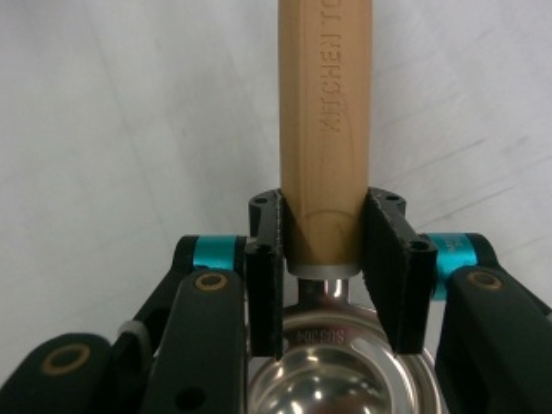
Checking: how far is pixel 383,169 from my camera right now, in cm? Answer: 13.5 centimeters
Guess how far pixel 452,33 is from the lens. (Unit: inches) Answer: 5.6 inches
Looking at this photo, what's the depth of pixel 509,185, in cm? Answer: 13.0 centimeters
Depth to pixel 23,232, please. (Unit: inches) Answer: 5.6 inches
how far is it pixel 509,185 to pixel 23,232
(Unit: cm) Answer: 17.9 centimeters
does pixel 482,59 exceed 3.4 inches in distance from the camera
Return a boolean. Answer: True
